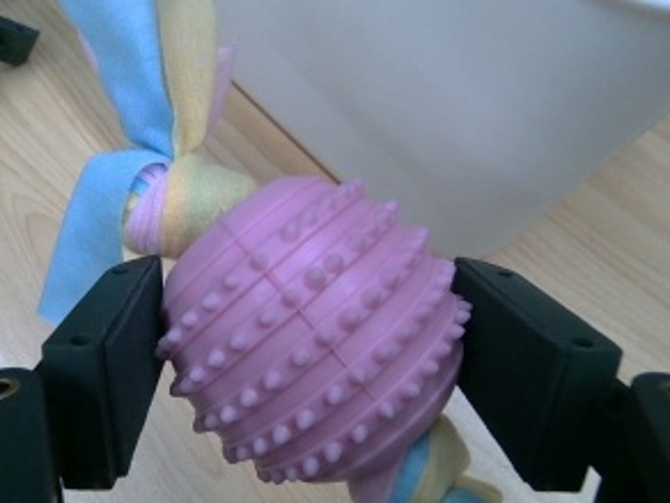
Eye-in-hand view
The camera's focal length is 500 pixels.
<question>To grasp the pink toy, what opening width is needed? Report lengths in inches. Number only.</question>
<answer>1.9</answer>
